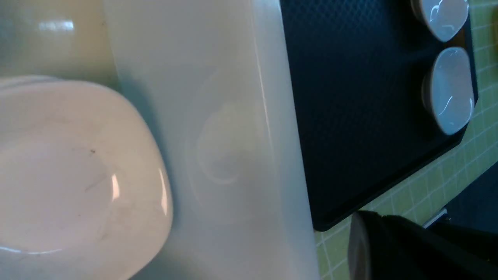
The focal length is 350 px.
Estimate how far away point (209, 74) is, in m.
0.176
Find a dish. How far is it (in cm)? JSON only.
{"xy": [446, 84], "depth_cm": 53.6}
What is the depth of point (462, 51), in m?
0.534
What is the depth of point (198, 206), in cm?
22.0
